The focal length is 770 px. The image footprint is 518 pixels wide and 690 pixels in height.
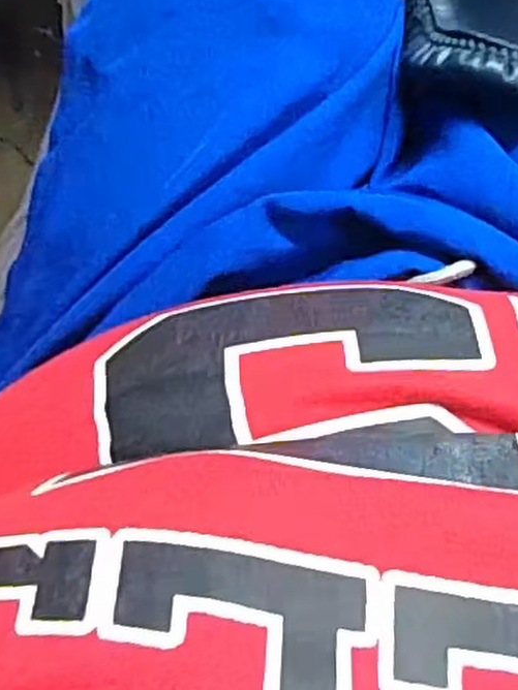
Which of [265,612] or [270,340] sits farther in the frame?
[270,340]

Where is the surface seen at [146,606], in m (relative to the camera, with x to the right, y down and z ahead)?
(-0.017, 0.043, 0.139)

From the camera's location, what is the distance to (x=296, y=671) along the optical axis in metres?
0.132

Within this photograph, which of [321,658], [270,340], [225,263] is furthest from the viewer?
[225,263]

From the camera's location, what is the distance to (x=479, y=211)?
29.0 cm

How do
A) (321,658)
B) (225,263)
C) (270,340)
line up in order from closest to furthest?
(321,658)
(270,340)
(225,263)

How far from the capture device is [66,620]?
5.54 inches

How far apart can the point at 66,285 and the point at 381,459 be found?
0.581 ft

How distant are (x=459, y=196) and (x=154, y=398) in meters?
0.149

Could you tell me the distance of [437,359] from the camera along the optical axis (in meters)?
0.210

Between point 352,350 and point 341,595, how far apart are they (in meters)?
0.086

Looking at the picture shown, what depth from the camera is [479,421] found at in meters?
0.195

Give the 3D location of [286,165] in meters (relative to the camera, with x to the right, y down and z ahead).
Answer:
(0.012, -0.072, 0.303)

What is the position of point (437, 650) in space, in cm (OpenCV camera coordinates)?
(3.2, 5.2, 13.5)

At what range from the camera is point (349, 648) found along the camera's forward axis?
135 mm

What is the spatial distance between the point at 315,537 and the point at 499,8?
260 millimetres

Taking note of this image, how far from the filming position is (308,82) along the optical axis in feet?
0.992

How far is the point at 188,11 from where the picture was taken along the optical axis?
0.294 metres

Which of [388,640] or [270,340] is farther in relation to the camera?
[270,340]

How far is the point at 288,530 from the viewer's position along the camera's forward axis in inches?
5.85

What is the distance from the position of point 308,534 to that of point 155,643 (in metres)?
0.031

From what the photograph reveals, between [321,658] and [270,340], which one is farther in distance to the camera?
[270,340]

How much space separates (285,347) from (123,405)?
4.6 centimetres
